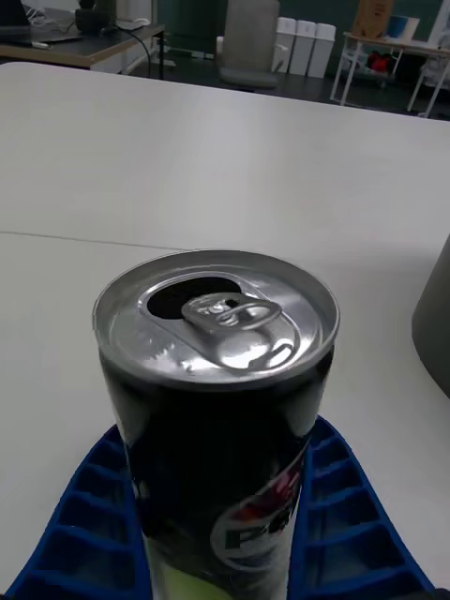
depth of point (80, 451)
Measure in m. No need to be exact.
Roughly 0.16 meters from the viewpoint.
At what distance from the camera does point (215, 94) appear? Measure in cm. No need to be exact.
Roughly 72 centimeters from the viewpoint.
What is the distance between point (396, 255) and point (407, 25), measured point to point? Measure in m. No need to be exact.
Around 4.89 meters.
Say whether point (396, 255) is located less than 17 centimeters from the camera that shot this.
no
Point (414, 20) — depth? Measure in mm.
Its depth is about 3826 millimeters.
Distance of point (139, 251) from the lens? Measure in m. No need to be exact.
Roughly 0.28 meters.
